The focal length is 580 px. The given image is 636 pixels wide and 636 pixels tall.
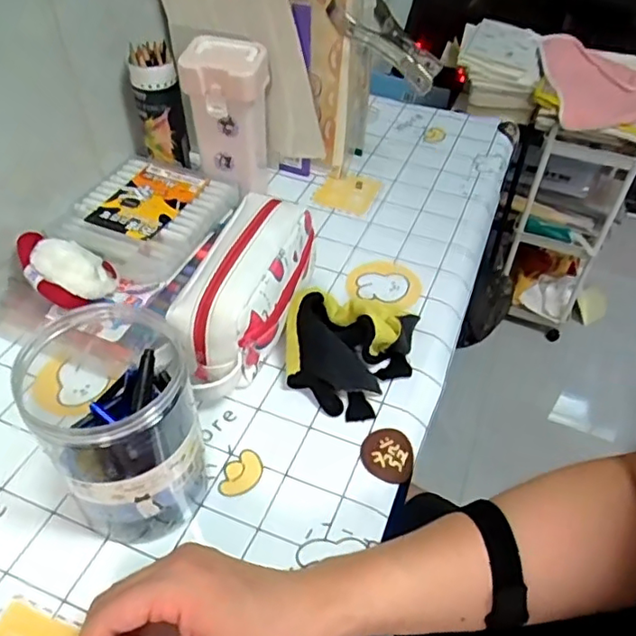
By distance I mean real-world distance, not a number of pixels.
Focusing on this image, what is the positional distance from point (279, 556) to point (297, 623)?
0.304 ft

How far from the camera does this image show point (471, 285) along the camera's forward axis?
64.9cm

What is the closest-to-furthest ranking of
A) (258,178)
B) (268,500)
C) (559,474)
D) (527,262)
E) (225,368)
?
(559,474) → (268,500) → (225,368) → (258,178) → (527,262)

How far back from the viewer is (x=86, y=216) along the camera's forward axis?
2.015ft

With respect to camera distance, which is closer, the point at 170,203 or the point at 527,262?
the point at 170,203

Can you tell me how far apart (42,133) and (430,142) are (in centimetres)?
50.9

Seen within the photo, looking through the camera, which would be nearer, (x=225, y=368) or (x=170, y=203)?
(x=225, y=368)

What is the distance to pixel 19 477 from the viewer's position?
453mm

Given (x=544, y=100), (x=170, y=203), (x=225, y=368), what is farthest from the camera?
(x=544, y=100)

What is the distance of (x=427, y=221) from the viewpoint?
711 mm

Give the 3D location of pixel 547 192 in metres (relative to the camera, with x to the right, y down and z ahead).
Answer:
(0.579, -0.316, 1.462)

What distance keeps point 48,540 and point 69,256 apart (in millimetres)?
236

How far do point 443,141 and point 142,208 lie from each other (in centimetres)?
44.6

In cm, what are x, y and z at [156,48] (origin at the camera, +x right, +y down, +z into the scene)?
(-17.0, -28.3, 62.0)

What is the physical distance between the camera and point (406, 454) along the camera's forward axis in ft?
1.583

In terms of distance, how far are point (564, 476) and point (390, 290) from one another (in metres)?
0.281

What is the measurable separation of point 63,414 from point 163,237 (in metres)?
0.203

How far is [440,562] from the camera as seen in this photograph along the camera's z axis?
0.359 m

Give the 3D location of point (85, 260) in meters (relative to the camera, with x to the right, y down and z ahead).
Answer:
(-0.207, -0.051, 0.521)

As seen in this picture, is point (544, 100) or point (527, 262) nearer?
point (544, 100)

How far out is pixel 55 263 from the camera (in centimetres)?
51.6

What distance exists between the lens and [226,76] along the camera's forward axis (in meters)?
0.579

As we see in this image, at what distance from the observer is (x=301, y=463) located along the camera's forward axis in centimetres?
46.9
